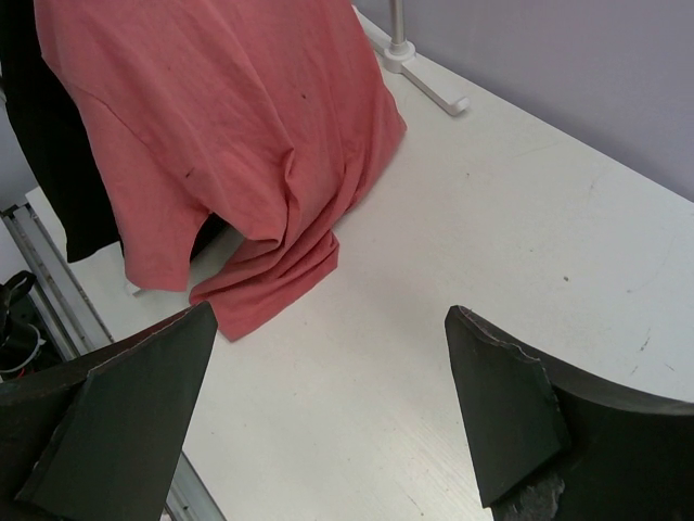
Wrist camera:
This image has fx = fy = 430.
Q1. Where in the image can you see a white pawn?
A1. No white pawn visible

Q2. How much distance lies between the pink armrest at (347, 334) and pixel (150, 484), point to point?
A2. Not visible

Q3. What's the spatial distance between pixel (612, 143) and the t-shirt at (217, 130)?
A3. 22.3 in

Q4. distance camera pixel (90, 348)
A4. 22.1 in

